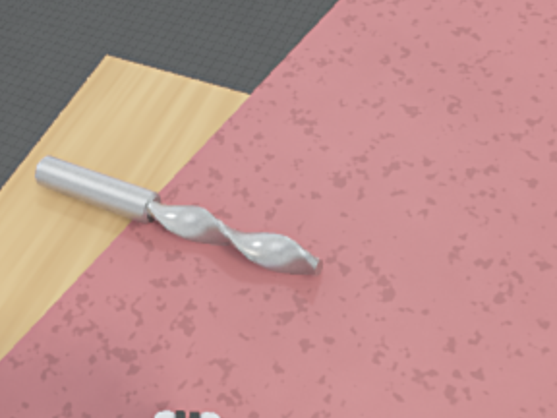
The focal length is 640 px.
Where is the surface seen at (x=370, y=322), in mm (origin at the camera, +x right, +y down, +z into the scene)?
(26, 33, 193)

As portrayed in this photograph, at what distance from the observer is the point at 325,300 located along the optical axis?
0.649ft

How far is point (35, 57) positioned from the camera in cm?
144.9

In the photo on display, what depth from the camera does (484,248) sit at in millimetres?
205

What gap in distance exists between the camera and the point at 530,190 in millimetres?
215

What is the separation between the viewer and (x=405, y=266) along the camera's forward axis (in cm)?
20.3

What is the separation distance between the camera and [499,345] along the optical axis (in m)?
0.188

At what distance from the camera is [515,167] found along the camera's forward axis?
220mm

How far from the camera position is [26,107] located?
1362mm

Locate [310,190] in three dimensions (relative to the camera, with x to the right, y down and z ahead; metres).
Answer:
(0.010, -0.006, 0.220)

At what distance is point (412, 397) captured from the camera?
7.12 inches
